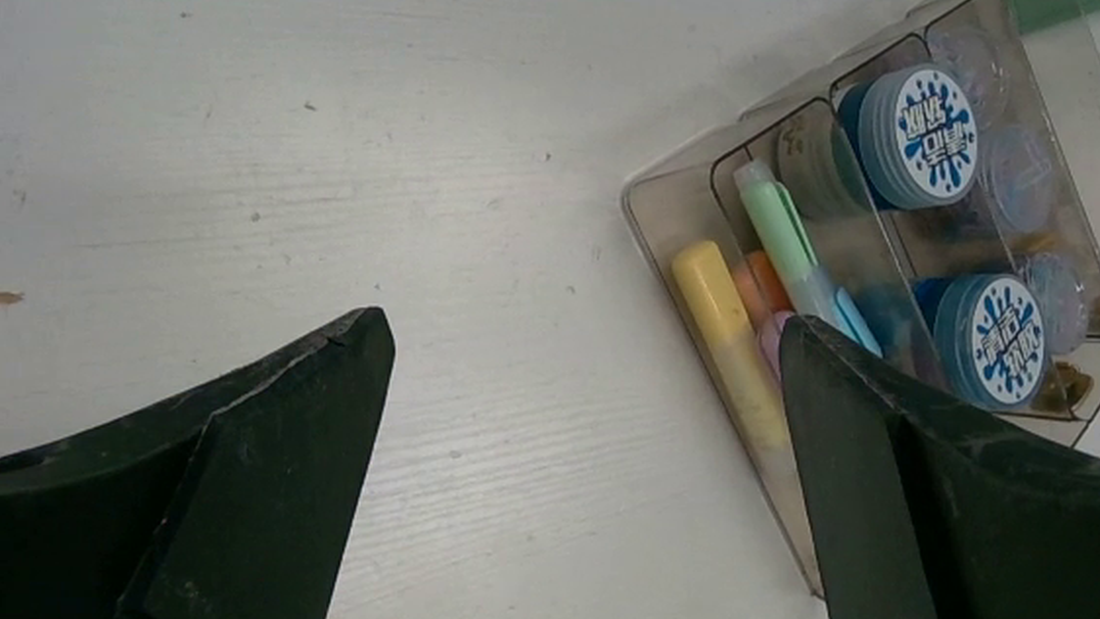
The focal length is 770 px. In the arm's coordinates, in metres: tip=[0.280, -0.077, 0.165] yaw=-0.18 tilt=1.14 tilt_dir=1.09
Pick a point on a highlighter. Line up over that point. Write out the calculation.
Highlighter: at (699, 271)
Spot straight below the gripper: (369, 349)
Gap right in the image ≈ 0.132 m
Gap up in the image ≈ 0.035 m
Image right, in the arm's axes = (cos(yaw), sin(yaw)) = (cos(-0.18), sin(-0.18)) = (0.984, -0.179)
Image up, in the arm's axes = (-sin(yaw), cos(yaw)) = (0.179, 0.984)
Move = gap right × image right + gap up × image up = 0.132 × (0.984, -0.179) + 0.035 × (0.179, 0.984) = (0.136, 0.011) m
New position = tip + move = (0.280, -0.077) + (0.136, 0.011) = (0.416, -0.066) m
Length of the move = √(0.136² + 0.011²) = 0.136 m
Lined up already (within 0.02 m)? 0.136 ≥ 0.02, so no
